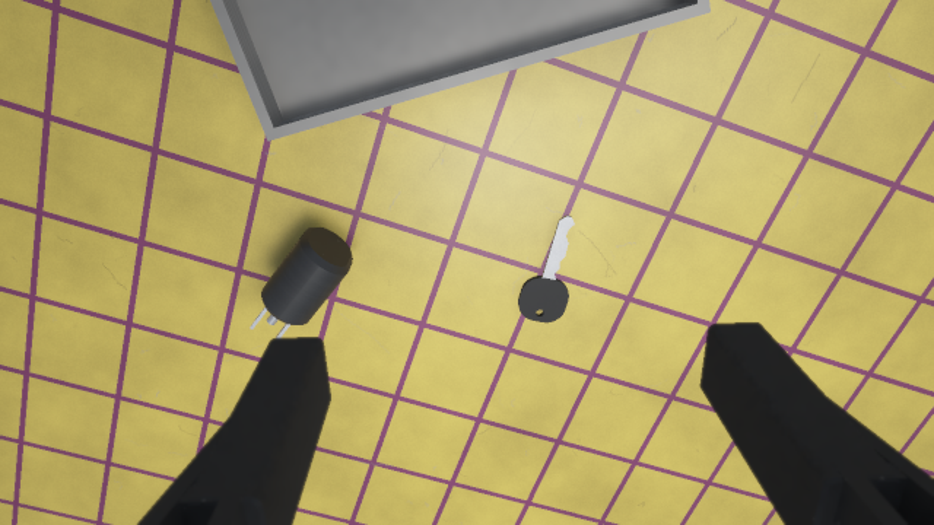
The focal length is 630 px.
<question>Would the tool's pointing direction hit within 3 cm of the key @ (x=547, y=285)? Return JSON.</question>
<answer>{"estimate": false}</answer>
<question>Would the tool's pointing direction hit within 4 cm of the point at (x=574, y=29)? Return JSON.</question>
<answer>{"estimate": false}</answer>
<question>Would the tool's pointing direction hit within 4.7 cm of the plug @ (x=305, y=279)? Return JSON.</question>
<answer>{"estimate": false}</answer>
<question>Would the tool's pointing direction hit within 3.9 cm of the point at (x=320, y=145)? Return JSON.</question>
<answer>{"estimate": false}</answer>
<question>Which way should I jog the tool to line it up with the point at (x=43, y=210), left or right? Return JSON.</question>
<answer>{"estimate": "left"}</answer>
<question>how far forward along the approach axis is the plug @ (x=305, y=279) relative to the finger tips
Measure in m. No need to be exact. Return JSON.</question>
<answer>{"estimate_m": 0.15}</answer>
